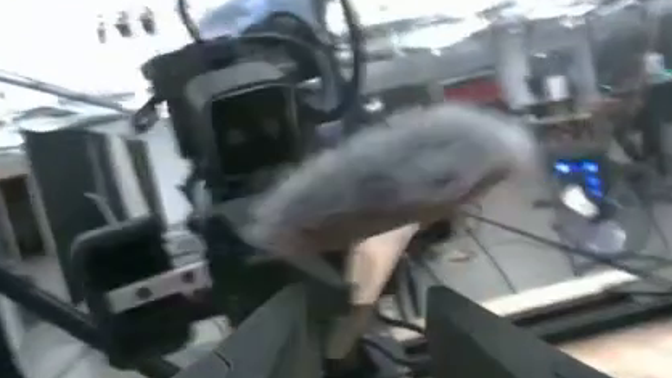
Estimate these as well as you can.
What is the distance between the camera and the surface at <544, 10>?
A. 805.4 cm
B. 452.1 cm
B.
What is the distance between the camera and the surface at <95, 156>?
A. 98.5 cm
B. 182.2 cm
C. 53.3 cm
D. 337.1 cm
D.
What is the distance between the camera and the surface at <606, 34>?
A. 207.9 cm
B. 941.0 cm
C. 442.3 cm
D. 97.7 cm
C.
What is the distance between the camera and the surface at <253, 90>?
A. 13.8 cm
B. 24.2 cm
B.
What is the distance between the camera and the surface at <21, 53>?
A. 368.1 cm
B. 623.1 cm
A.
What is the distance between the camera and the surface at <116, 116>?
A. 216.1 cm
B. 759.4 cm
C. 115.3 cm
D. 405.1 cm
D.
